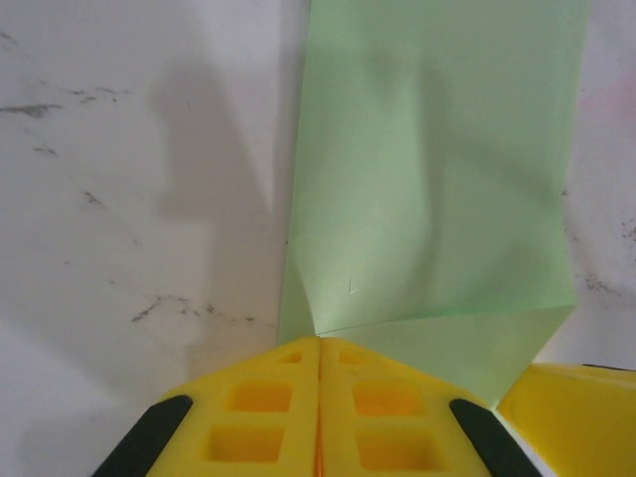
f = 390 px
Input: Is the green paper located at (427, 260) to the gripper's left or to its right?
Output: Right, that's it.
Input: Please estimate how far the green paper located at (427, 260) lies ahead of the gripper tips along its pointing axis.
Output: 22 mm.
